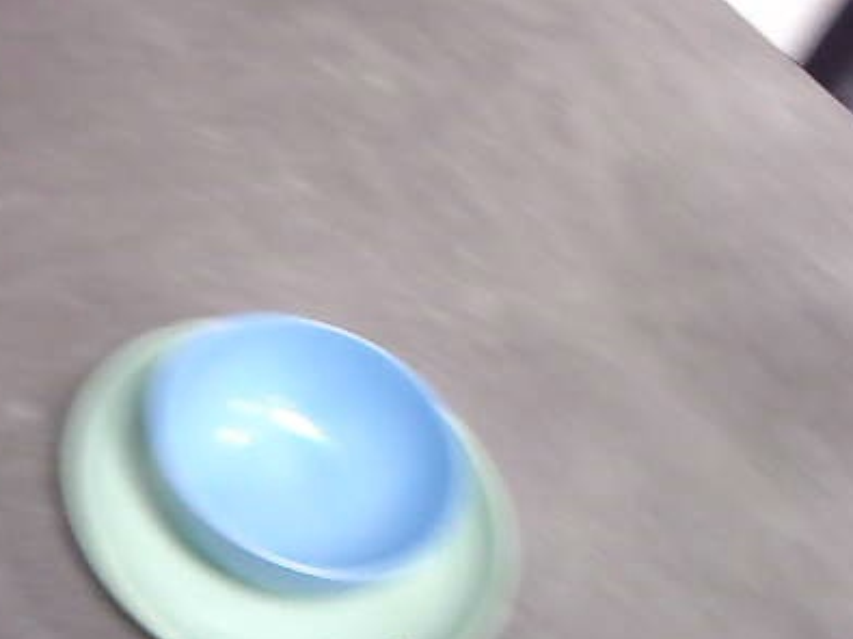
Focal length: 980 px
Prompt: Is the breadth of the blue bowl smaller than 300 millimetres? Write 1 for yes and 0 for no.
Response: 1

